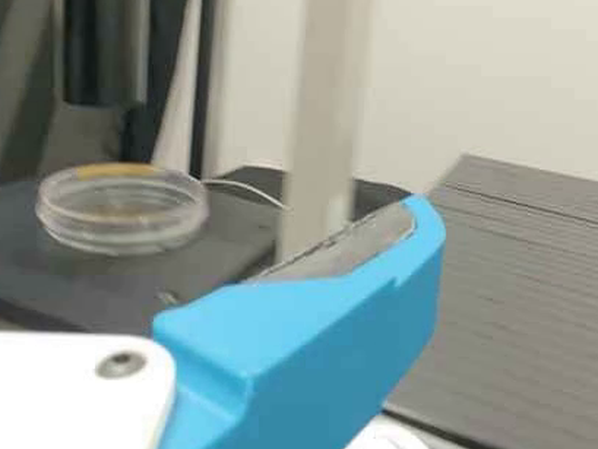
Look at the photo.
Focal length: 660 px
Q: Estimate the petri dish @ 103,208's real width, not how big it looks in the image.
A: approx. 8.7 cm
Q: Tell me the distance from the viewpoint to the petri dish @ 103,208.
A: approx. 34.9 cm
